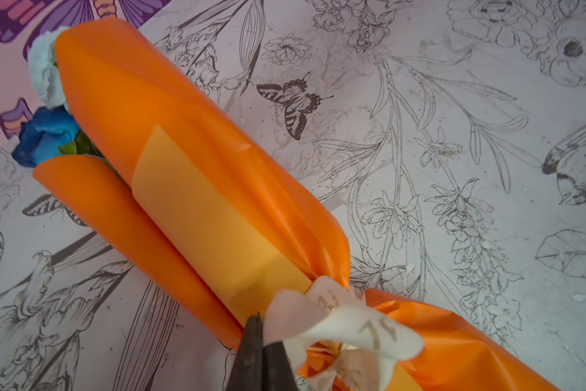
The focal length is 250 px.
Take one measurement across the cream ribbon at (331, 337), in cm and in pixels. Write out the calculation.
Physical span ≈ 5.7 cm
Opposite edges: (274, 297), (390, 379)
Apparent span = √((390 − 274)² + (379 − 297)²) = 142 px
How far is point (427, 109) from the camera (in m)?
0.24
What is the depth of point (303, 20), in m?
0.33
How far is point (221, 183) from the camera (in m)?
0.12
